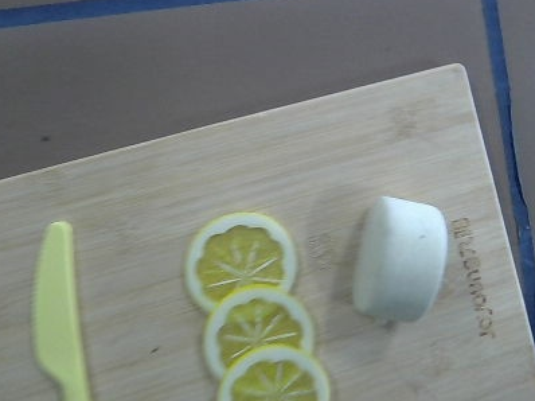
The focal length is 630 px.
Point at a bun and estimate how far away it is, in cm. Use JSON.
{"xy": [401, 257], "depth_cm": 30.6}
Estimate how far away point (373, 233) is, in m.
0.325
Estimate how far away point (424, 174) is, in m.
0.352
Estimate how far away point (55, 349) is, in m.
0.323
